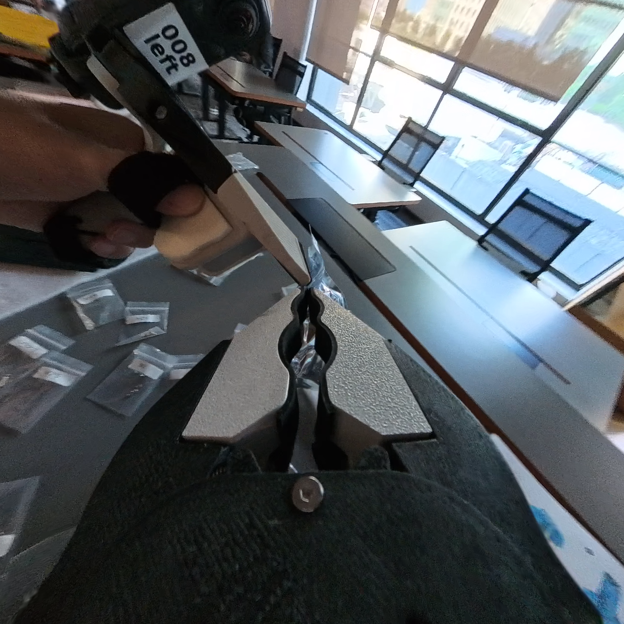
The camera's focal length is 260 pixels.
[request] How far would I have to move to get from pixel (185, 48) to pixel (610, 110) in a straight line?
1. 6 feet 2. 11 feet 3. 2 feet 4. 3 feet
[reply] 2
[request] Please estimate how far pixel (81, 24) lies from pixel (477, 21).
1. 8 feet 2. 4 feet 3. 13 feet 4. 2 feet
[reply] 3
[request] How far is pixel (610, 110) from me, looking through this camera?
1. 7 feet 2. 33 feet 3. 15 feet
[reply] 1
